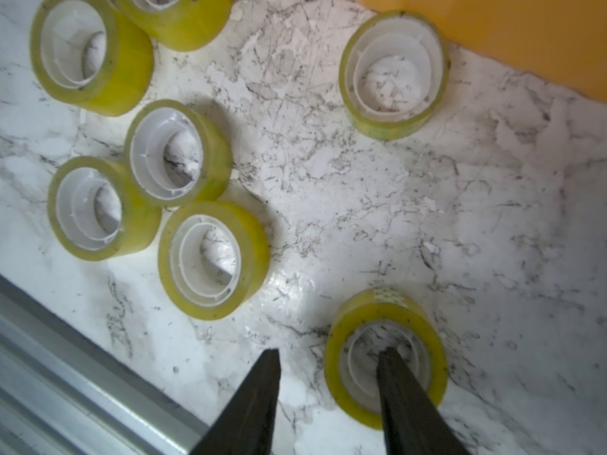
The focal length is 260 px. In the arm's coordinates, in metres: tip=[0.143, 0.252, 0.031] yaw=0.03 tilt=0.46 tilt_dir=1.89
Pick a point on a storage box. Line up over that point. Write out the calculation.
Storage box: pixel (565, 43)
Going straight down, the gripper lands at: (334, 359)
Gap right in the picture ≈ 0.089 m
Gap up in the picture ≈ 0.116 m
Picture right, in the arm's axes = (cos(yaw), sin(yaw)) = (cos(0.03), sin(0.03)) = (1.000, 0.030)
Picture up, in the arm's axes = (-sin(yaw), cos(yaw)) = (-0.030, 1.000)
Move = gap right · picture right + gap up · picture up = 0.089 · (1.000, 0.030) + 0.116 · (-0.030, 1.000) = (0.086, 0.119) m
Goal = tip + move = (0.143, 0.252) + (0.086, 0.119) = (0.229, 0.371) m
Length of the move = √(0.086² + 0.119²) = 0.147 m
Lined up to begin with (within 0.02 m)? 0.147 ≥ 0.02, so no
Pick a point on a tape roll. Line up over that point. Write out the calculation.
Tape roll: pixel (383, 309)
Going straight down, the gripper lands at: (334, 359)
Gap right in the picture ≈ 0.020 m
Gap up in the picture ≈ 0.019 m
Picture right, in the arm's axes = (cos(yaw), sin(yaw)) = (cos(0.03), sin(0.03)) = (1.000, 0.030)
Picture up, in the arm's axes = (-sin(yaw), cos(yaw)) = (-0.030, 1.000)
Move = gap right · picture right + gap up · picture up = 0.020 · (1.000, 0.030) + 0.019 · (-0.030, 1.000) = (0.019, 0.020) m
Goal = tip + move = (0.143, 0.252) + (0.019, 0.020) = (0.162, 0.272) m
Length of the move = √(0.019² + 0.020²) = 0.028 m
Lined up to begin with (within 0.02 m)? 0.028 ≥ 0.02, so no
